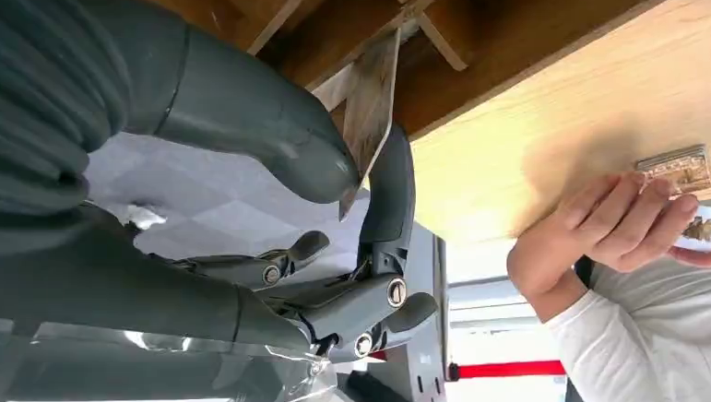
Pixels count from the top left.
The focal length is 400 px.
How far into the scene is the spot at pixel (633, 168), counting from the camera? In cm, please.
Depth: 42.5 centimetres.

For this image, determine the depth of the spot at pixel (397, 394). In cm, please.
The depth is 115.0 centimetres.

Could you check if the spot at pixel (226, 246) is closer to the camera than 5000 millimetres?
yes

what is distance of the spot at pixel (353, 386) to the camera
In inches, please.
47.3 inches or so.

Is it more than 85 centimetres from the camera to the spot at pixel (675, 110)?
no

